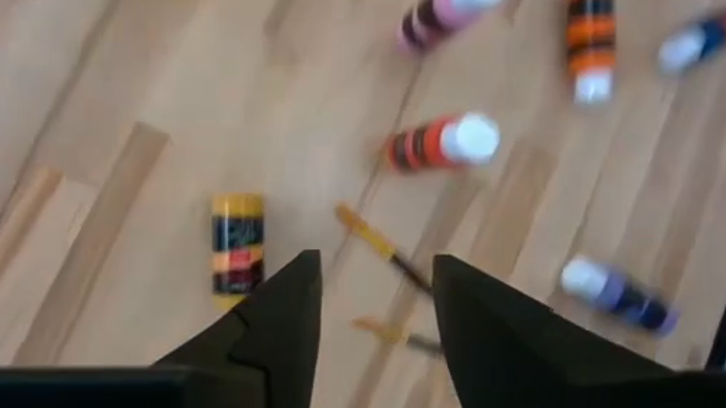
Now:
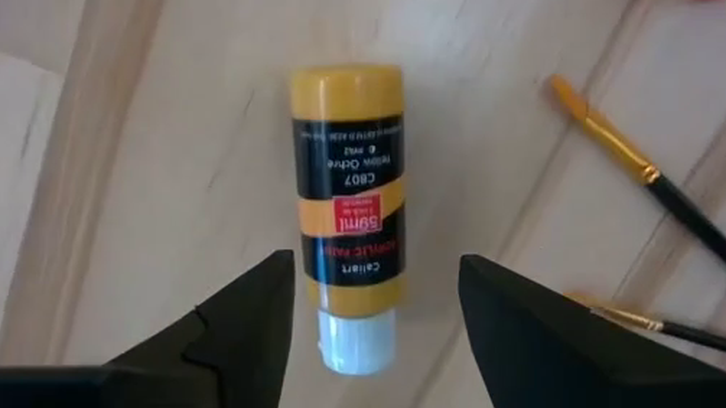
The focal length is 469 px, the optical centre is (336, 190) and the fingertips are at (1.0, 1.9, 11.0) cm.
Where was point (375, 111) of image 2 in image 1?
[251, 212]
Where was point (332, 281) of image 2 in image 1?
[226, 293]
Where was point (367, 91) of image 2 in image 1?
[247, 203]
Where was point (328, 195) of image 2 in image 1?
[227, 249]
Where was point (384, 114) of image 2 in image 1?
[255, 214]
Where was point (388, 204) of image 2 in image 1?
[255, 256]
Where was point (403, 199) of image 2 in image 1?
[262, 257]
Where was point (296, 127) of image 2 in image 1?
[213, 220]
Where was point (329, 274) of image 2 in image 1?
[226, 288]
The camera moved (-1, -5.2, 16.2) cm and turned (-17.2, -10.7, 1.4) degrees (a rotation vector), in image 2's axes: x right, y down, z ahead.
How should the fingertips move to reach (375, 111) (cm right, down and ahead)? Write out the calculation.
Same point in image 1: (251, 212)
Lens distortion: small
Corrected for the turn = (251, 212) rotated by (17.2, 10.7, -1.4) degrees = (338, 70)
Disparity in y = 70 - 111 = -41 px
Pixels from centre = 70 - 190 = -120 px
Depth = (focal length * move down - pixels from centre * move ahead) / disparity = (469 * (-5.2) - (-120) * 16.2) / (-41) = (-2438.8 - (-1944)) / (-41) = -494.8 / (-41) = 12.1 cm
Right of the camera = (x - centre x) * depth / focal length = (375 - 336) * 12.1 / 469 = 1.0 cm
Down from the camera = (y - centre y) * depth / focal length = (111 - 190) * 12.1 / 469 = -2.0 cm
Offset = (right, down, depth) - fingertips = (1.0, -2.0, 12.1) - (1.0, 1.9, 11.0) = (0.0, -3.9, 1.1) cm
Between the fingers? no
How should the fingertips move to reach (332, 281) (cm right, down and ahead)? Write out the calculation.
Same point in image 1: (226, 293)
Lens distortion: small
Corrected for the turn = (226, 293) rotated by (17.2, 10.7, -1.4) degrees = (318, 151)
Disparity in y = 151 - 281 = -130 px
Pixels from centre = 151 - 190 = -39 px
Depth = (focal length * move down - pixels from centre * move ahead) / disparity = (469 * (-5.2) - (-39) * 16.2) / (-130) = (-2438.8 - (-631.8)) / (-130) = -1807 / (-130) = 13.9 cm
Right of the camera = (x - centre x) * depth / focal length = (332 - 336) * 13.9 / 469 = -0.1 cm
Down from the camera = (y - centre y) * depth / focal length = (281 - 190) * 13.9 / 469 = 2.7 cm
Offset = (right, down, depth) - fingertips = (-0.1, 2.7, 13.9) - (1.0, 1.9, 11.0) = (-1.1, 0.8, 2.9) cm
Between the fingers? no
